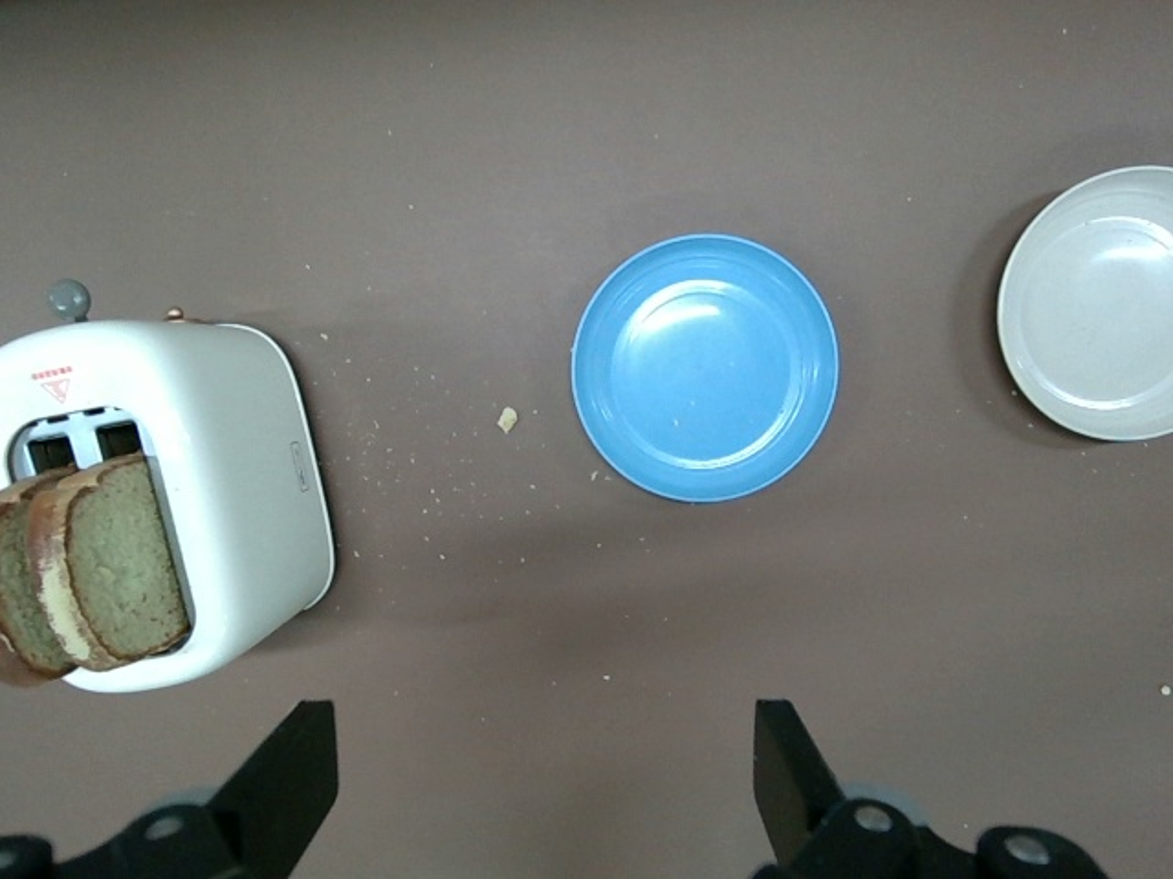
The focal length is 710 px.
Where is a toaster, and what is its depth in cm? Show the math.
Location: (202, 394)
Edges: (121, 322), (208, 672)
Apparent size = sqrt((208 - 121)**2 + (672 - 322)**2) = 361 px
Physical size ~ 21.3 cm
Distance = focal length * physical size / apparent size = 710 * 21.3 / 361 = 41.9 cm
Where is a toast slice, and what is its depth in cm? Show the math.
Location: (99, 550)
Edges: (77, 473), (128, 662)
Apparent size = sqrt((128 - 77)**2 + (662 - 473)**2) = 196 px
Physical size ~ 10.4 cm
Distance = focal length * physical size / apparent size = 710 * 10.4 / 196 = 37.7 cm
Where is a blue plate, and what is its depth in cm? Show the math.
Location: (706, 352)
Edges: (704, 235), (704, 500)
Apparent size = 500 - 235 = 265 px
Physical size ~ 19.9 cm
Distance = focal length * physical size / apparent size = 710 * 19.9 / 265 = 53.3 cm
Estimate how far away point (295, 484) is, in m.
0.515
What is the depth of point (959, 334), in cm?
54.2
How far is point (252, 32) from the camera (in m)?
0.531
